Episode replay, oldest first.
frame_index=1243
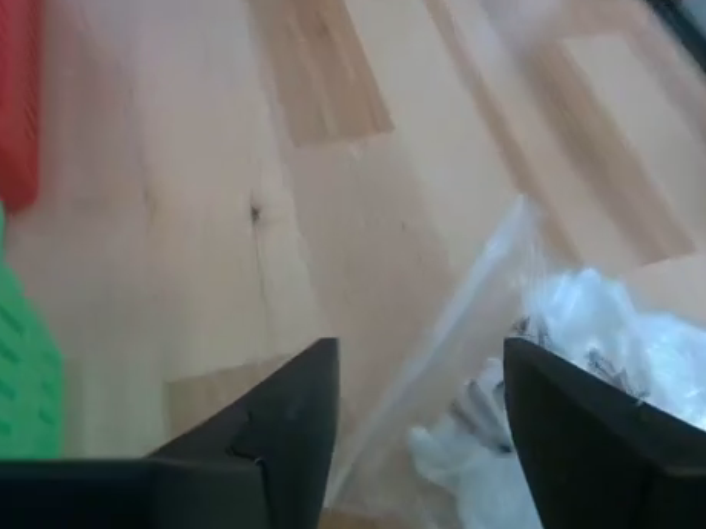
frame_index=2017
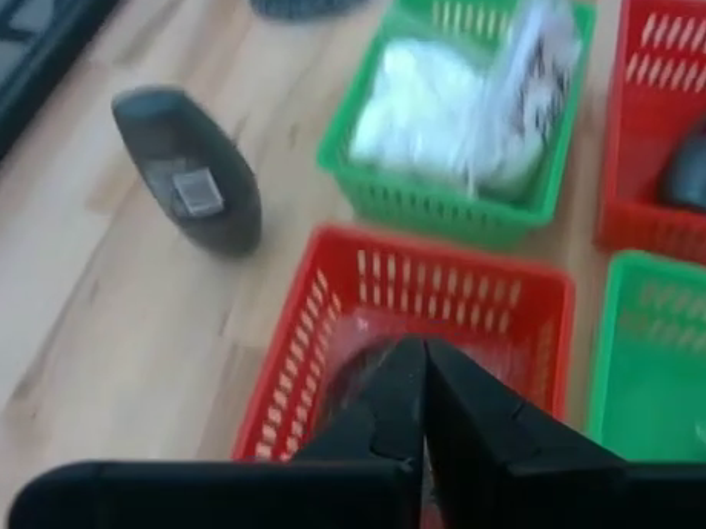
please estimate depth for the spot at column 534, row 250 In this image, the depth of the spot at column 534, row 250 is roughly 10.6 inches.
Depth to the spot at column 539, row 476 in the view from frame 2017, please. The camera sees the spot at column 539, row 476 in the view from frame 2017 at a depth of 1.9 inches.
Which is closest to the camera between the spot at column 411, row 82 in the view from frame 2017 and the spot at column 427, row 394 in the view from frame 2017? Between the spot at column 411, row 82 in the view from frame 2017 and the spot at column 427, row 394 in the view from frame 2017, the lens is nearest to the spot at column 427, row 394 in the view from frame 2017.
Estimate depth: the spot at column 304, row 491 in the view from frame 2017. The spot at column 304, row 491 in the view from frame 2017 is at a depth of 1.4 inches.
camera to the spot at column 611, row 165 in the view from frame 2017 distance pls The camera is separated from the spot at column 611, row 165 in the view from frame 2017 by 8.7 inches.
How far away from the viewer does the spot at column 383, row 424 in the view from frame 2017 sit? In camera coordinates, the spot at column 383, row 424 in the view from frame 2017 has a depth of 2.6 inches.
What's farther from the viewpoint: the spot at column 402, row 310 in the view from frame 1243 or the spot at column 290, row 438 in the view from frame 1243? Of the spot at column 402, row 310 in the view from frame 1243 and the spot at column 290, row 438 in the view from frame 1243, the one sitting further away is the spot at column 402, row 310 in the view from frame 1243.
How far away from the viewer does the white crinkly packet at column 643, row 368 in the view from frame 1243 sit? The white crinkly packet at column 643, row 368 in the view from frame 1243 lies at roughly 4.7 inches from the camera.
